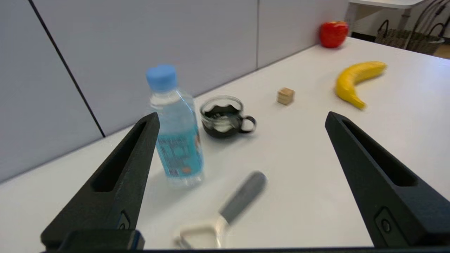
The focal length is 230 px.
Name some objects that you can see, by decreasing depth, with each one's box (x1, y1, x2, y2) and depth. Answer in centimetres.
- wicker basket: [375, 20, 445, 55]; 162.2 cm
- red apple: [320, 21, 349, 48]; 66.9 cm
- yellow banana: [335, 61, 386, 109]; 49.9 cm
- small wooden cube: [277, 87, 295, 105]; 47.2 cm
- black glass cup: [200, 96, 256, 138]; 40.9 cm
- white table: [0, 38, 450, 253]; 30.8 cm
- plastic water bottle: [146, 65, 204, 188]; 28.1 cm
- peeler with gray handle: [175, 171, 266, 249]; 27.6 cm

